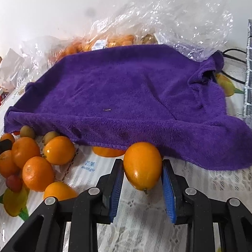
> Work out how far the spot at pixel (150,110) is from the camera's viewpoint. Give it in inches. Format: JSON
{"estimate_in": 6.9}
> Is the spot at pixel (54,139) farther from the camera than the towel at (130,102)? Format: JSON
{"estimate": false}
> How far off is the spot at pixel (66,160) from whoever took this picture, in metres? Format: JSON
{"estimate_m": 0.149}
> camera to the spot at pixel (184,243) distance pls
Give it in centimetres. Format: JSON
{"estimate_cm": 8.2}
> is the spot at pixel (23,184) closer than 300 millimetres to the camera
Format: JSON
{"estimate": true}
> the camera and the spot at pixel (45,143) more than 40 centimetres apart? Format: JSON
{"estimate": false}
